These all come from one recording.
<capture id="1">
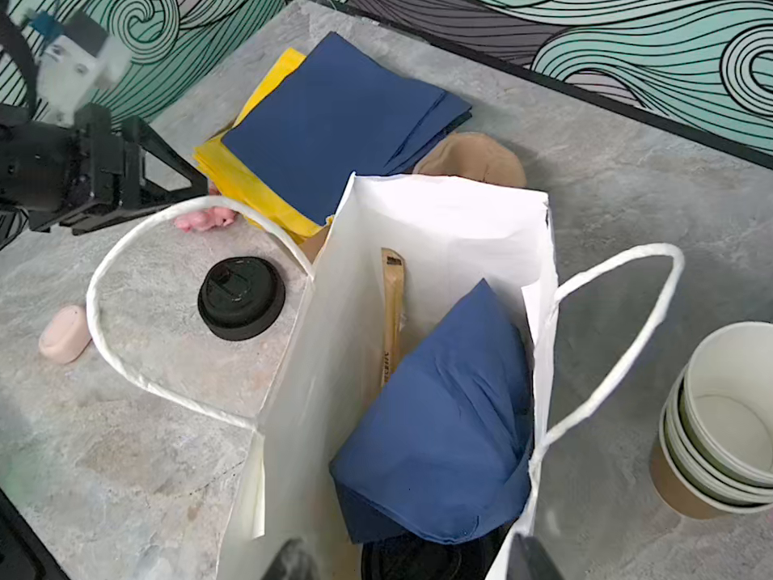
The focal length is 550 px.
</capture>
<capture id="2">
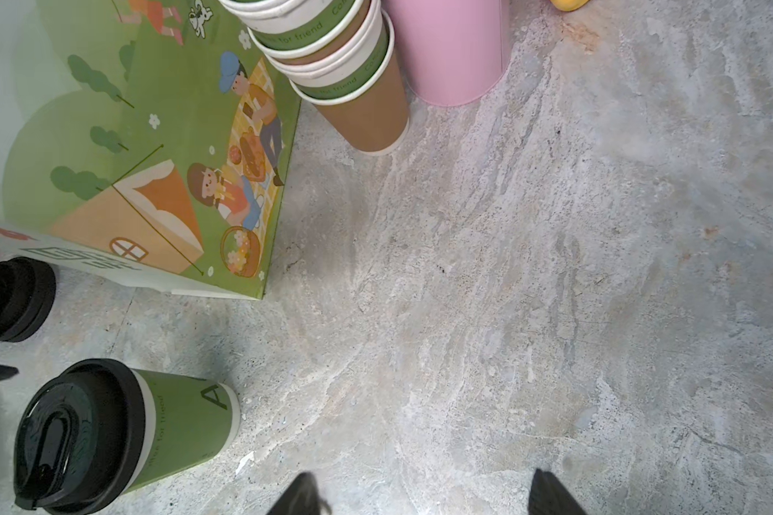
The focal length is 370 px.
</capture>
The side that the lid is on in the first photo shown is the left.
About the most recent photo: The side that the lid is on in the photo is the left.
